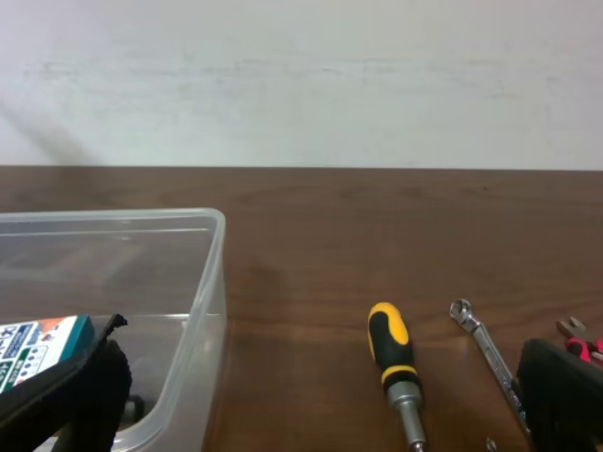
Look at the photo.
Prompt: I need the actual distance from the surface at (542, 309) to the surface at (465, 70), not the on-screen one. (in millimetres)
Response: roughly 334 millimetres

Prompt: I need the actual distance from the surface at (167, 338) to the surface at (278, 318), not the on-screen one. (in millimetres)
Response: roughly 89 millimetres

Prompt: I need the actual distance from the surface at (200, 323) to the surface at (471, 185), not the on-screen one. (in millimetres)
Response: roughly 455 millimetres

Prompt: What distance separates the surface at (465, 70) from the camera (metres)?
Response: roughly 0.527 metres

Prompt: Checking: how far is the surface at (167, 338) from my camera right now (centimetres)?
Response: roughly 32.9 centimetres

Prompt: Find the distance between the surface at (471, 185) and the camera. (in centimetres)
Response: roughly 54.8 centimetres

